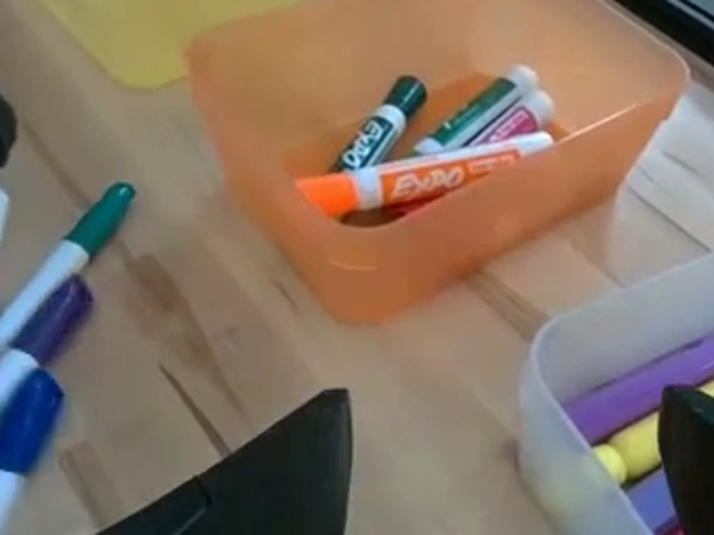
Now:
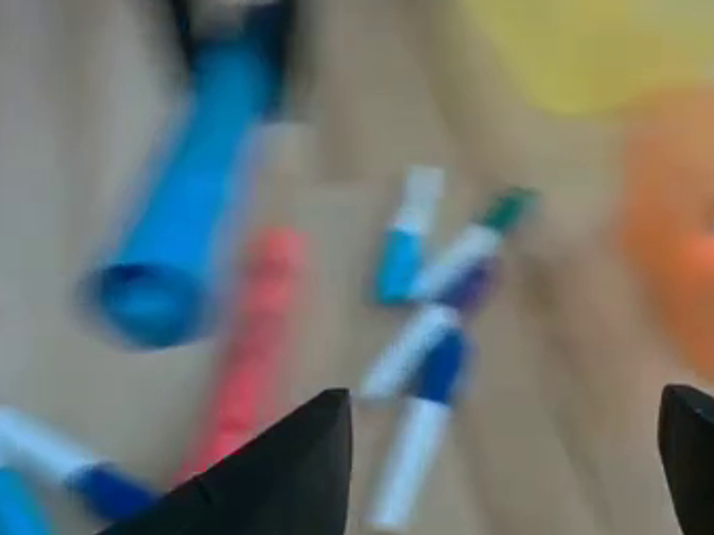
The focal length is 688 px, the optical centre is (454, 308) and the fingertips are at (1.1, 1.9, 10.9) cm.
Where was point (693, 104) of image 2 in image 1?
[260, 40]
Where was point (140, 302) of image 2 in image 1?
out of view
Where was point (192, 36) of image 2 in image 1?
out of view
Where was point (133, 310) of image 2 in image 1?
out of view
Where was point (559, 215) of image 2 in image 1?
[165, 201]
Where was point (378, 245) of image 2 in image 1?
out of view
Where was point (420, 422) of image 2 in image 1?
out of view
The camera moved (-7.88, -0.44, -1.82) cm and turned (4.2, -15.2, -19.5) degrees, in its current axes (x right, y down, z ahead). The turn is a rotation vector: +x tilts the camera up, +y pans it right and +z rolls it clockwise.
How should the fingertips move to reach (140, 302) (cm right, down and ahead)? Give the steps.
Same point in image 1: out of view, so can't triangulate
Depth by eye ≈ 10.0 cm
Right of the camera = (x − centre x) × depth ÷ focal length = (140 − 454) × 10.0 ÷ 688 = -4.6 cm
Down from the camera = (y − centre y) × depth ÷ focal length = (302 − 308) × 10.0 ÷ 688 = -0.1 cm
Offset = (right, down, depth) − fingertips = (-4.6, -0.1, 10.0) − (1.1, 1.9, 10.9) = (-5.7, -2.0, -0.9) cm
Between the fingers? no
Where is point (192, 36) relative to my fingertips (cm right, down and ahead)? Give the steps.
Same point in image 1: out of view, so can't triangulate
Depth by eye ≈ 15.4 cm
Right of the camera = (x − centre x) × depth ÷ focal length = (192 − 454) × 15.4 ÷ 688 = -5.9 cm
Down from the camera = (y − centre y) × depth ÷ focal length = (36 − 308) × 15.4 ÷ 688 = -6.1 cm
Offset = (right, down, depth) − fingertips = (-5.9, -6.1, 15.4) − (1.1, 1.9, 10.9) = (-7.0, -8.0, 4.5) cm
Between the fingers? no
